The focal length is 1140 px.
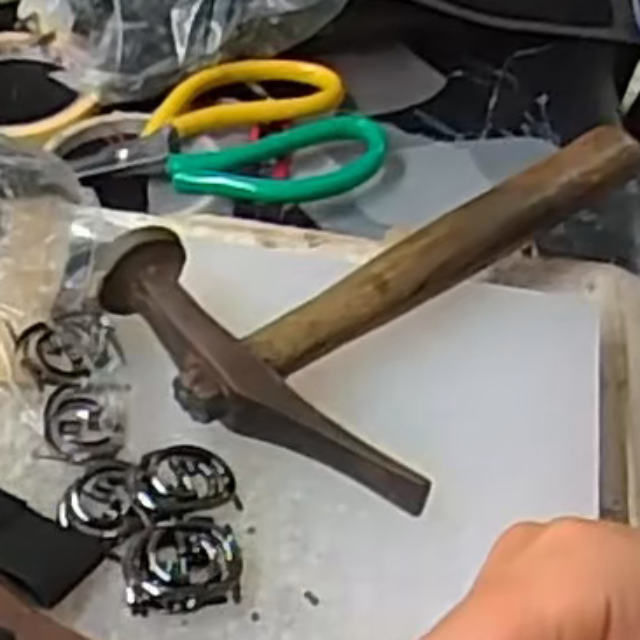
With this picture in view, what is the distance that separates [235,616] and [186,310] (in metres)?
0.109

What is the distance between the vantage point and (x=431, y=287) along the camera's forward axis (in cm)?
42.2

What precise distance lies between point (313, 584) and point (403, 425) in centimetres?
8.0

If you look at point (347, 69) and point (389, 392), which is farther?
point (347, 69)

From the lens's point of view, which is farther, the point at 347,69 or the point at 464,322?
the point at 347,69

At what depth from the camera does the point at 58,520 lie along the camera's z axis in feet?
1.151

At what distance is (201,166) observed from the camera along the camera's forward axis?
0.533 m

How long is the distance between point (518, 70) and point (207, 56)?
17.0 centimetres

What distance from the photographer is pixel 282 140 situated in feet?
1.812

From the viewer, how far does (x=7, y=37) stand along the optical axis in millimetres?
615

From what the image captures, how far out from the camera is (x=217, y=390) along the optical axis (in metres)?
0.366

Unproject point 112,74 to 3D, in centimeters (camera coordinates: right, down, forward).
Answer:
(-10.1, -11.9, 56.8)

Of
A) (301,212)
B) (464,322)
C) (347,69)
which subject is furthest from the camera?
(347,69)

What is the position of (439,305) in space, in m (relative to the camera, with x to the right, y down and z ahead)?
(0.045, -0.005, 0.430)

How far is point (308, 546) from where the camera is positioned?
1.156ft

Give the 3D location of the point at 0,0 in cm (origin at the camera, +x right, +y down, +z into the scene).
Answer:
(-17.7, -17.6, 64.8)

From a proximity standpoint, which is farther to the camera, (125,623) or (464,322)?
(464,322)

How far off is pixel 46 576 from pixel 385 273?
0.161 meters

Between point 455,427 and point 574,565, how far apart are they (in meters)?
0.183

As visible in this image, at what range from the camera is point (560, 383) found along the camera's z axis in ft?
1.403

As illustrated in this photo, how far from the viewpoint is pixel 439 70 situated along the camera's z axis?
63.5cm

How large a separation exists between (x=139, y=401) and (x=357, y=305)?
8.3 centimetres

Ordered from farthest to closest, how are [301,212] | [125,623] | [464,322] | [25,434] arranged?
[301,212], [464,322], [25,434], [125,623]
